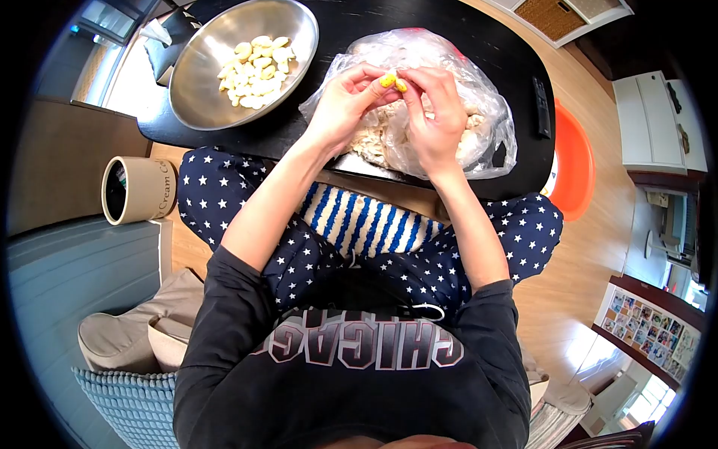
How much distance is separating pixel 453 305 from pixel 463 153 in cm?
26.3

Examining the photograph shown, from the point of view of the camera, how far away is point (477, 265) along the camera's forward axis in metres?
0.29

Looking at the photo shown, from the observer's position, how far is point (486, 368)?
0.637 feet

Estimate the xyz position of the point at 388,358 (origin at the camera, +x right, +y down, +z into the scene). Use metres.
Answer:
(0.032, 0.147, 0.222)

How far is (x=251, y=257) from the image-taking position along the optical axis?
27.6 centimetres

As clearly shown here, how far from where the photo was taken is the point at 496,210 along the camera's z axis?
1.225 feet

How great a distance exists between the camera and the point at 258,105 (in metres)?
0.31

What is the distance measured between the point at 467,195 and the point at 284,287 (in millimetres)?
321

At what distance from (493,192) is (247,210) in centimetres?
40.9

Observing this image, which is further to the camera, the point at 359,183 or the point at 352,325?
the point at 359,183

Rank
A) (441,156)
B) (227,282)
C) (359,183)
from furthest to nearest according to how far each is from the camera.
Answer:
(359,183) > (227,282) > (441,156)

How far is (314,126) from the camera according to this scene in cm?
22.8

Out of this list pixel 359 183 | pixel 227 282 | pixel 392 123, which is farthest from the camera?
pixel 359 183

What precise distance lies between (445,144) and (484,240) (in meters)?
0.15

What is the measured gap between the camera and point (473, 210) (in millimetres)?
269

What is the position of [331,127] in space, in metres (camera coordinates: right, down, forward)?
(-0.028, -0.100, 0.222)

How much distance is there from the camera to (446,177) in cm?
25.0

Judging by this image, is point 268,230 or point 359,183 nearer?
point 268,230

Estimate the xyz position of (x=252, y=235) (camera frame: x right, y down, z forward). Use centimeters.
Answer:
(-13.2, 1.3, 26.5)

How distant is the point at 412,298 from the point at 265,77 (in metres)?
0.48

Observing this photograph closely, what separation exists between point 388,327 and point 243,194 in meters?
0.27

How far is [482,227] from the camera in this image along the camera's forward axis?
275 millimetres

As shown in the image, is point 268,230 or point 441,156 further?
point 268,230
